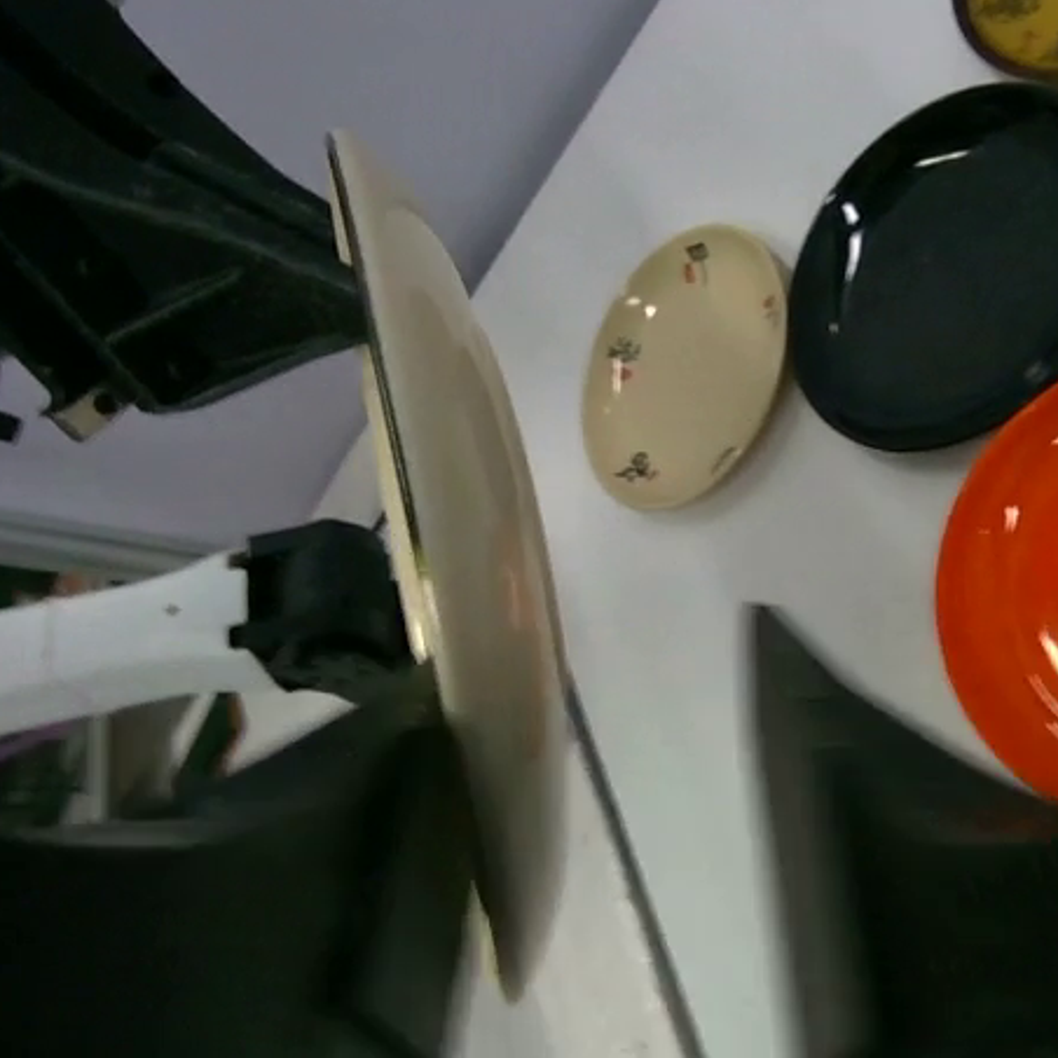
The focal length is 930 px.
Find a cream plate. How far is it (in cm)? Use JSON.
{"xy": [691, 342], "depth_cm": 48.4}
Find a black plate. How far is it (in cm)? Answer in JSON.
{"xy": [963, 256], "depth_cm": 36.3}
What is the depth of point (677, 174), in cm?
53.0
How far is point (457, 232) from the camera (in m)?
0.686
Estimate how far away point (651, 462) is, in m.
0.486
